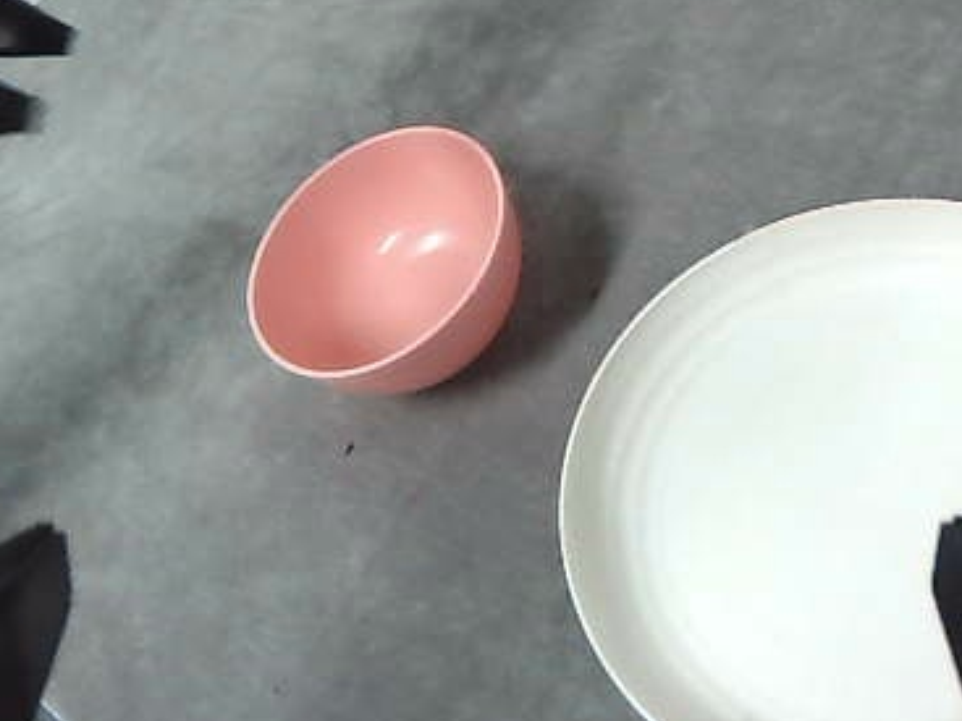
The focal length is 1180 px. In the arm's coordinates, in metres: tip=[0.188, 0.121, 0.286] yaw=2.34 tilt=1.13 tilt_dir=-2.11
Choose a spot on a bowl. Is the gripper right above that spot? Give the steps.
Bowl: at (384, 279)
Going straight down, the gripper lands: below the picture
Gap right in the picture ≈ -0.184 m
Gap up in the picture ≈ 0.278 m
Picture right, in the arm's axes = (cos(yaw), sin(yaw)) = (cos(2.34), sin(2.34)) = (-0.696, 0.718)
Picture up, in the arm's axes = (-sin(yaw), cos(yaw)) = (-0.718, -0.696)
Move = gap right × picture right + gap up × picture up = -0.184 × (-0.696, 0.718) + 0.278 × (-0.718, -0.696) = (-0.072, -0.326) m
Goal = tip + move = (0.188, 0.121) + (-0.072, -0.326) = (0.116, -0.205) m
Distance to move = √((-0.072)² + (-0.326)²) = 0.334 m
Lined up (within 0.02 m)? 0.334 ≥ 0.02, so no
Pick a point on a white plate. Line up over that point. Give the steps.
White plate: at (874, 370)
Going straight down, the gripper lands: below the picture
Gap right in the picture ≈ 0.009 m
Gap up in the picture ≈ 0.179 m
Picture right, in the arm's axes = (cos(yaw), sin(yaw)) = (cos(2.34), sin(2.34)) = (-0.696, 0.718)
Picture up, in the arm's axes = (-sin(yaw), cos(yaw)) = (-0.718, -0.696)
Move = gap right × picture right + gap up × picture up = 0.009 × (-0.696, 0.718) + 0.179 × (-0.718, -0.696) = (-0.135, -0.118) m
Goal = tip + move = (0.188, 0.121) + (-0.135, -0.118) = (0.053, 0.003) m
Distance to move = √((-0.135)² + (-0.118)²) = 0.179 m
Lined up to begin with (within 0.02 m)? 0.179 ≥ 0.02, so no
